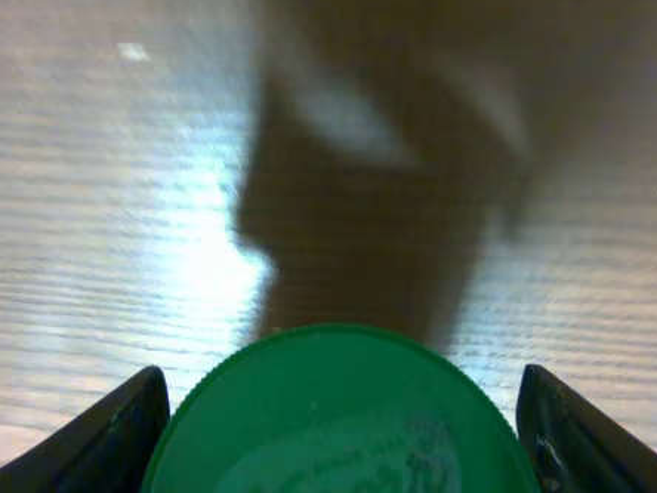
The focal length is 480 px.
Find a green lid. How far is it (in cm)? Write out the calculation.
Pixel: (335, 416)
Edges: (176, 414), (499, 414)
Apparent size = 499 − 176 = 323 px
Actual size ≈ 5.1 cm
Distance from the camera = focal length × actual size / apparent size = 480 × 5.1 / 323 = 7.6 cm
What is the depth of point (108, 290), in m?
0.13
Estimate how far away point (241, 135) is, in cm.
10.7
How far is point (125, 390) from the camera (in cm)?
8.5
